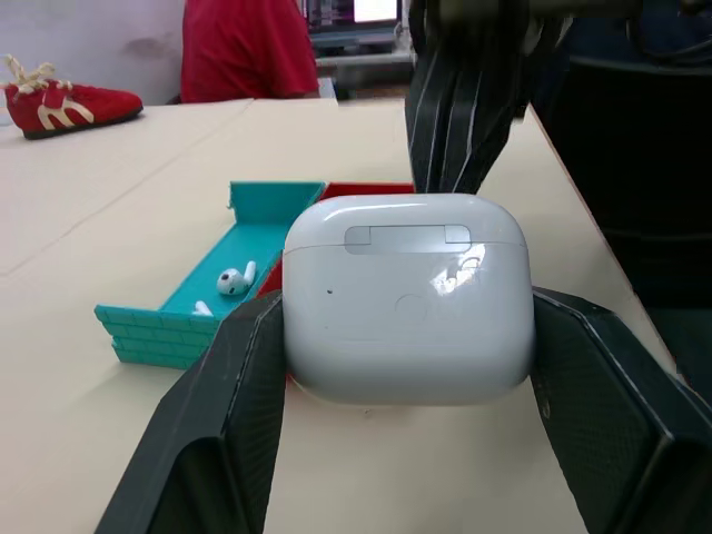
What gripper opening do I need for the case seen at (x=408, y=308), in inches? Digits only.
2
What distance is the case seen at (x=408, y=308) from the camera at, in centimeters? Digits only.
8
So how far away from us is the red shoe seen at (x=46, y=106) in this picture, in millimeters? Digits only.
623
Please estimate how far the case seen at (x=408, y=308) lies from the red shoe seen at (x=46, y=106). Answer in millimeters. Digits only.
746
